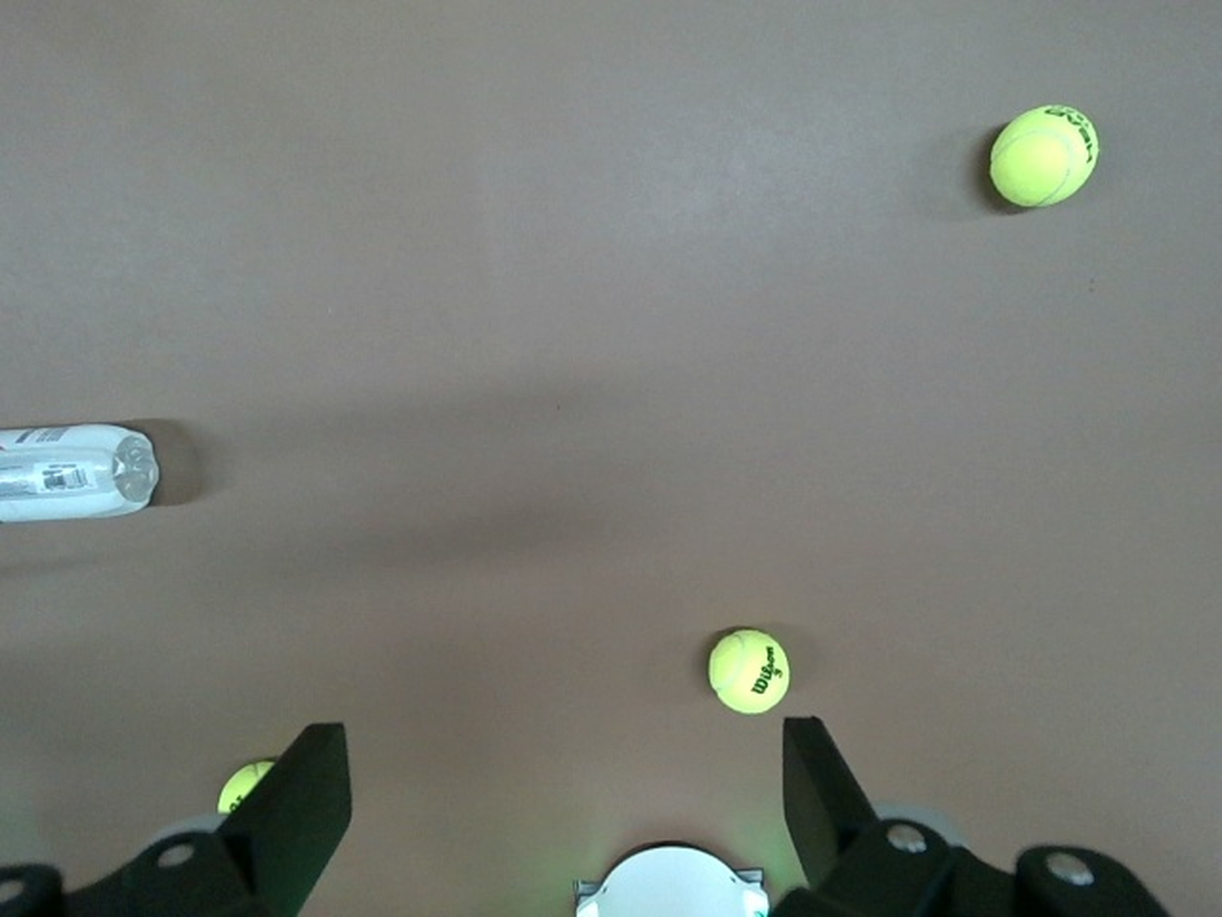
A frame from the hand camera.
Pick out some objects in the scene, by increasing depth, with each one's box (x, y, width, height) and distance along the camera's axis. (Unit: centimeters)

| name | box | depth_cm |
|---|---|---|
| yellow tennis ball | [991, 105, 109, 101] | 50.3 |
| clear plastic bottle | [0, 424, 158, 98] | 56.7 |
| yellow tennis ball | [708, 629, 81, 85] | 61.3 |

